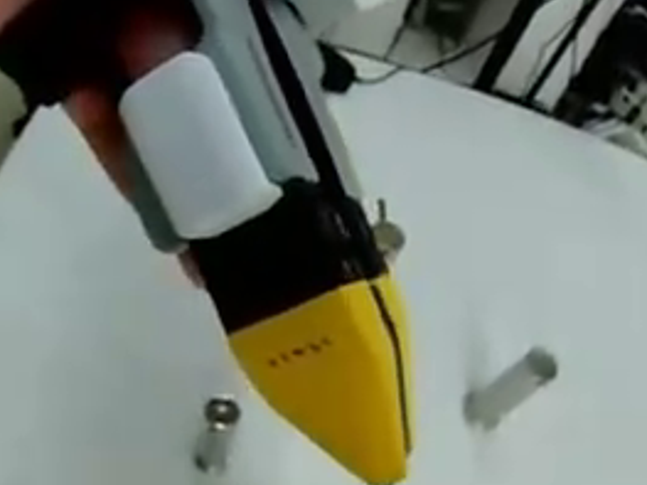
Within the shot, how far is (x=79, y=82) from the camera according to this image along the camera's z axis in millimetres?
103

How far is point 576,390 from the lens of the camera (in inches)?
12.46

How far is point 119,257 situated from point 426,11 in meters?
2.558

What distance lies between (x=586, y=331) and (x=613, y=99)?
213.7 centimetres

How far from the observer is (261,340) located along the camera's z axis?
0.309 ft

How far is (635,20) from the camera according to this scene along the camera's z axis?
1791mm

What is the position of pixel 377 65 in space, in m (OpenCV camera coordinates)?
(0.052, -0.182, 0.511)

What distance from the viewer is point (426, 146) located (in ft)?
1.458

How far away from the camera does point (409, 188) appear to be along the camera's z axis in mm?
400

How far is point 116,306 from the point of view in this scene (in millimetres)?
268

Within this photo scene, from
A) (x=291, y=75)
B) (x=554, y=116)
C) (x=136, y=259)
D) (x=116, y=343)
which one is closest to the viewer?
(x=291, y=75)

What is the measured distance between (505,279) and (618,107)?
2.161m

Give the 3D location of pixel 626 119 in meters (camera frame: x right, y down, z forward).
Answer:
(1.369, -0.596, 2.064)

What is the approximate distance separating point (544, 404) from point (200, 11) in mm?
308

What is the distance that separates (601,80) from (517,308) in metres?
2.145

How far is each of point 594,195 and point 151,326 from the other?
1.443 feet

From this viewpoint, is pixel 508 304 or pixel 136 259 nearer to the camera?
pixel 136 259

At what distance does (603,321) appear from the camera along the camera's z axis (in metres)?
0.369

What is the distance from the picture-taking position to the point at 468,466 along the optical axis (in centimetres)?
26.2

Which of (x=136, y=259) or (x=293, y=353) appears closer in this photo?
(x=293, y=353)

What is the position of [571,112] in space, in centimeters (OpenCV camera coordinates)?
(110.4, -61.1, 211.8)

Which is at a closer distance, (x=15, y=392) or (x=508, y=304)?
(x=15, y=392)

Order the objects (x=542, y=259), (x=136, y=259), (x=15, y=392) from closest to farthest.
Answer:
(x=15, y=392)
(x=136, y=259)
(x=542, y=259)
